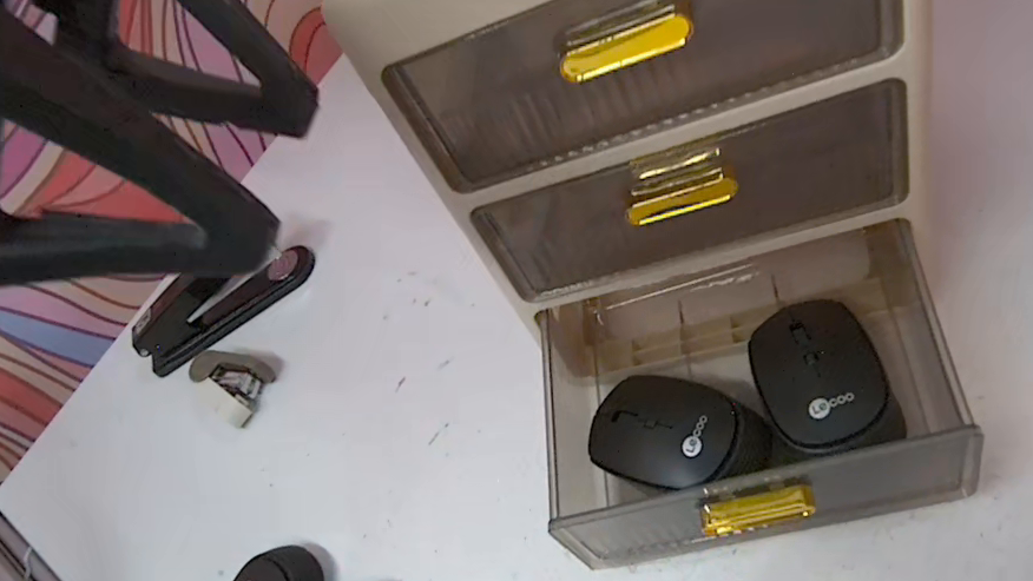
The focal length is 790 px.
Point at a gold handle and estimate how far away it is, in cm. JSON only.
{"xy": [785, 506], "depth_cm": 36.4}
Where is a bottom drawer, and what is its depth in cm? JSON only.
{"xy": [666, 329], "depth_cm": 47.6}
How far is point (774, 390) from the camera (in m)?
0.40
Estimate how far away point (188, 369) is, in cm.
60.1
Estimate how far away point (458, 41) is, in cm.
30.3
